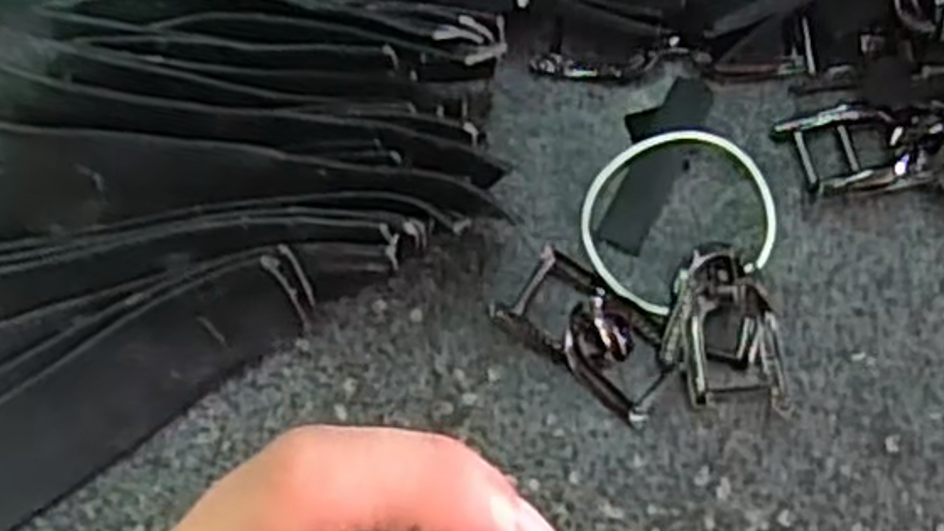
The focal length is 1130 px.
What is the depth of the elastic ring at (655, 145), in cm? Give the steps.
Edge pixels: (587, 262), (764, 174)
Physical size ≈ 4.9 cm
Size in the image = √((764 − 587)² + (262 − 174)²) = 198 px
Depth = focal length × physical size / size in the image = 1130 × 4.9 / 198 = 28.0 cm
